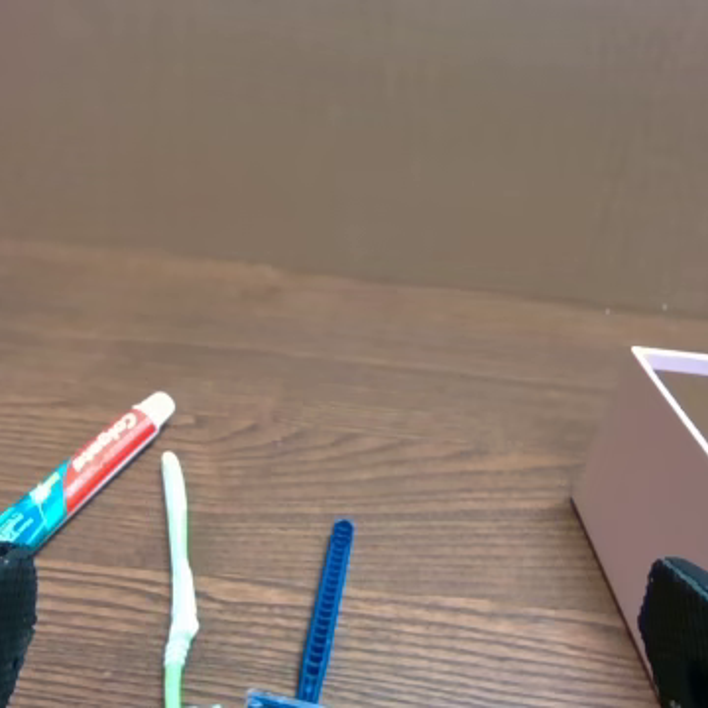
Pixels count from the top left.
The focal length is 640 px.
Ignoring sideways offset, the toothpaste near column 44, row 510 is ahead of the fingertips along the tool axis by 168 mm.
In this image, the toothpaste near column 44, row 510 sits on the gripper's left.
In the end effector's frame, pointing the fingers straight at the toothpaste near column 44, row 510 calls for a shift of 139 mm to the left and 127 mm down.
